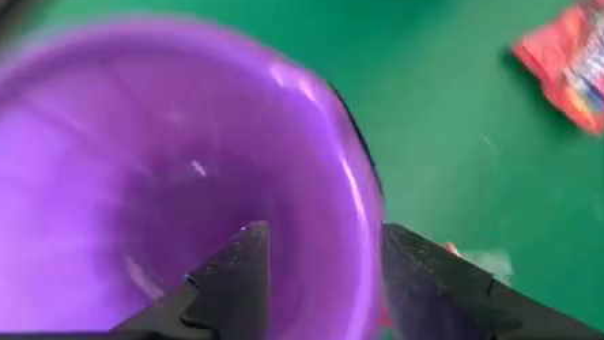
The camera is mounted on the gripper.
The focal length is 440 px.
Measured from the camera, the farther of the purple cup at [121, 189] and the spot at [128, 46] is the purple cup at [121, 189].
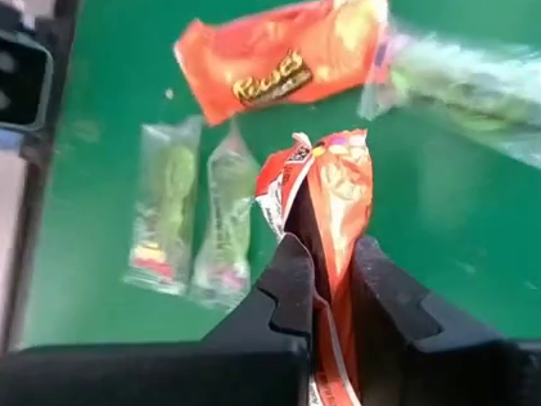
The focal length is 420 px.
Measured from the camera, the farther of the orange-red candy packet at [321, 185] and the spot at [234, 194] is the spot at [234, 194].
